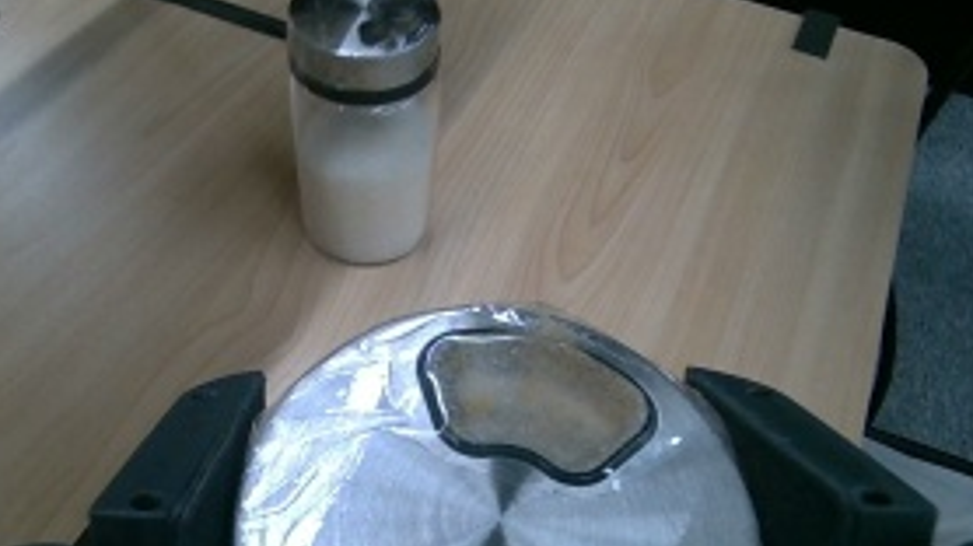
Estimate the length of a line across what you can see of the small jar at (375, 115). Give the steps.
True size: about 7.8 cm
Edges: (292, 115), (435, 115)
Size in the image = 435 - 292 = 143 px
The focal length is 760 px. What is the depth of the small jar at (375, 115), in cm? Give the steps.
Distance = focal length * true size / size in the image = 760 * 7.8 / 143 = 41.5 cm
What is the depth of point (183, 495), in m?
0.076
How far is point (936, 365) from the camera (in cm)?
119.1
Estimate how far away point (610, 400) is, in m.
0.087
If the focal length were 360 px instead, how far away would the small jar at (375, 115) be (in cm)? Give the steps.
Distance = focal length * true size / size in the image = 360 * 7.8 / 143 = 19.6 cm
